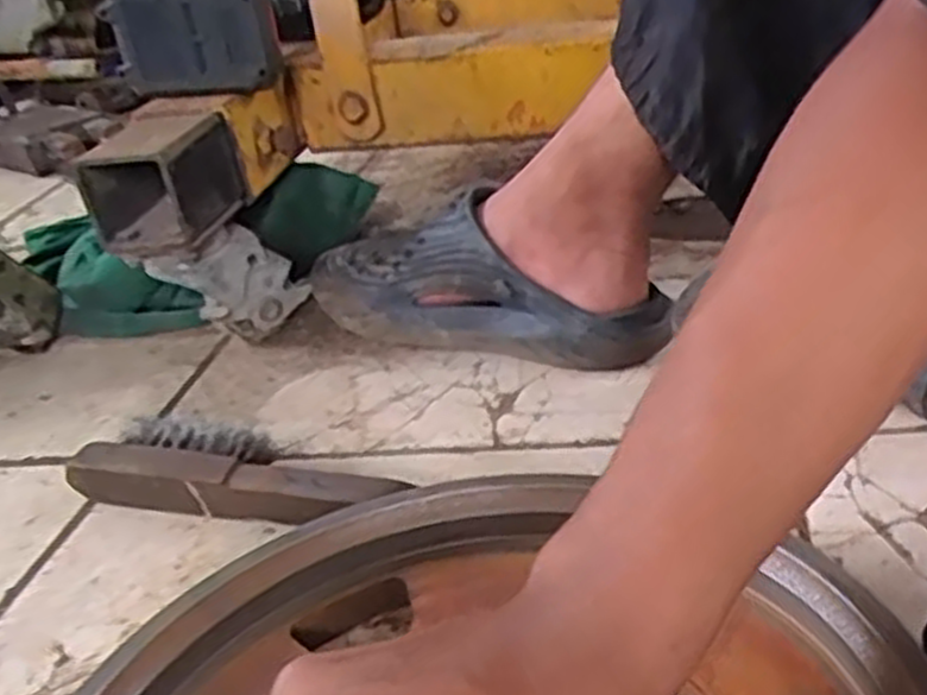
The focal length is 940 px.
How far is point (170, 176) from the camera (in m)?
0.604
